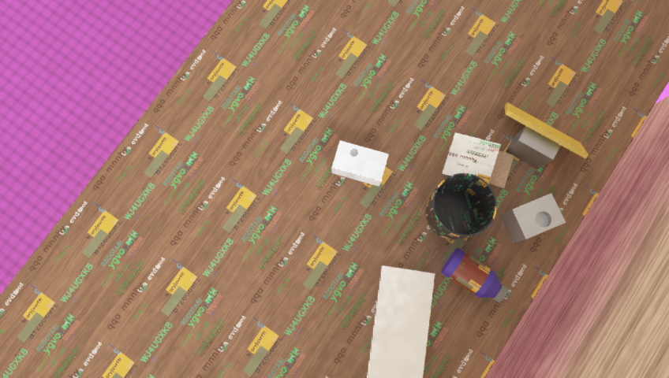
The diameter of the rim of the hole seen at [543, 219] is 2.8 centimetres.
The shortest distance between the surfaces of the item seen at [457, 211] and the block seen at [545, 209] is 3.6 centimetres.
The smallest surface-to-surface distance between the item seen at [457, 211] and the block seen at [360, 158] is 9.3 centimetres.
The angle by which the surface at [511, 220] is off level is 90 degrees.
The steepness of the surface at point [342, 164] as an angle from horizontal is 1 degree.
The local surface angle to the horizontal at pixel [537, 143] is 0 degrees.
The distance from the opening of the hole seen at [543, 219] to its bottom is 1.5 centimetres.
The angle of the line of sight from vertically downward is 11 degrees.
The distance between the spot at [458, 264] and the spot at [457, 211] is 11.6 centimetres.
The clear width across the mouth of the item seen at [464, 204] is 10.4 centimetres.
